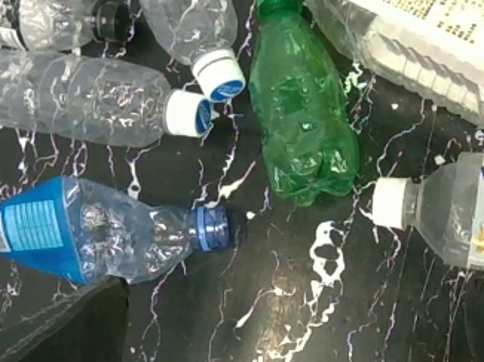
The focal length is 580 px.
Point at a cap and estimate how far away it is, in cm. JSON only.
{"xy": [217, 71], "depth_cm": 38.9}
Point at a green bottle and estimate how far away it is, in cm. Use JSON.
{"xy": [309, 140], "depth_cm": 34.5}
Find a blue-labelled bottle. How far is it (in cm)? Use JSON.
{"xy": [76, 229], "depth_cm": 39.7}
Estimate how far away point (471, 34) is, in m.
0.308
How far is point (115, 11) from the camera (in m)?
0.441
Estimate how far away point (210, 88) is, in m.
0.393
